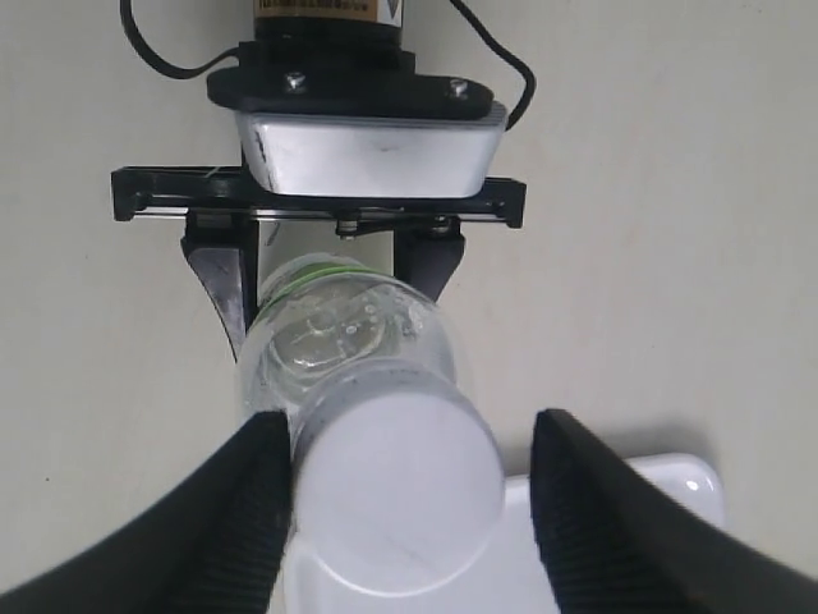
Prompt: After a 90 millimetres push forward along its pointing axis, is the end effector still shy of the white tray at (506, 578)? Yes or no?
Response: Yes.

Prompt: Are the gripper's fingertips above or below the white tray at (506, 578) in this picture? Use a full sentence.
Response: The gripper's fingertips appear above the white tray at (506, 578) in the picture.

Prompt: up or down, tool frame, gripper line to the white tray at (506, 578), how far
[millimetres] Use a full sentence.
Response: Relative to where the jaws point in the wrist view, the white tray at (506, 578) is 216 millimetres down.

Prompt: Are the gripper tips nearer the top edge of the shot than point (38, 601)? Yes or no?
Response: Yes.

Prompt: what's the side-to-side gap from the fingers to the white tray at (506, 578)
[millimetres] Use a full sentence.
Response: The lateral move that lines the hand up with the white tray at (506, 578) is 58 millimetres right.

